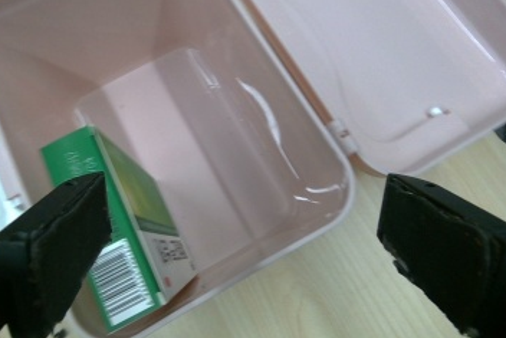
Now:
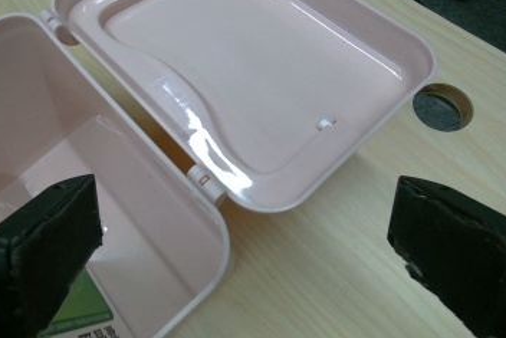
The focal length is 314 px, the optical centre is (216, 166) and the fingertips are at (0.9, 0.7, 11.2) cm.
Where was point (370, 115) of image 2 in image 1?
[480, 115]
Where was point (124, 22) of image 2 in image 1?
out of view
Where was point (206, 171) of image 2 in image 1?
[345, 127]
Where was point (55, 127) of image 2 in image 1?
[147, 47]
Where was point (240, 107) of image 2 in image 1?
[361, 76]
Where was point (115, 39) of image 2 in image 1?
out of view
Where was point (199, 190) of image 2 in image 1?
[335, 141]
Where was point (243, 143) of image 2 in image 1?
[359, 109]
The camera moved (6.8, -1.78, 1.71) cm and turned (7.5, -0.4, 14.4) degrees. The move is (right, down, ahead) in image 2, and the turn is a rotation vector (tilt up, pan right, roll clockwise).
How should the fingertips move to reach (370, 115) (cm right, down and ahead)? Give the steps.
Match in image 1: (480, 115)
Lens distortion: small
Without the rotation = (480, 115) rotated by (-7.5, 0.4, -14.4) degrees = (461, 93)
Disparity in x = 461 - 370 = 91 px
Pixels from centre = 461 - 216 = 245 px
Depth = (focal length * move right - pixels from centre * move ahead) / disparity = (314 * 6.8 - 245 * 1.71) / 91 = (2135.2 - 418.95) / 91 = 1716.25 / 91 = 18.9 cm
Right of the camera = (x - centre x) * depth / focal length = (370 - 216) * 18.9 / 314 = 9.3 cm
Down from the camera = (y - centre y) * depth / focal length = (115 - 166) * 18.9 / 314 = -3.1 cm
Offset = (right, down, depth) - fingertips = (9.3, -3.1, 18.9) - (0.9, 0.7, 11.2) = (8.4, -3.8, 7.7) cm
Would closing now pinch that exact spot? no
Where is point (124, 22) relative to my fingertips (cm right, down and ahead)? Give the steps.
Match in image 1: out of view, so can't triangulate
Depth ~ 22.6 cm
Right of the camera ~ -6.7 cm
Down from the camera ~ -10.5 cm
Offset = (right, down, depth) - fingertips = (-6.7, -10.5, 22.6) - (0.9, 0.7, 11.2) = (-7.6, -11.2, 11.4) cm
Would closing now pinch that exact spot? no
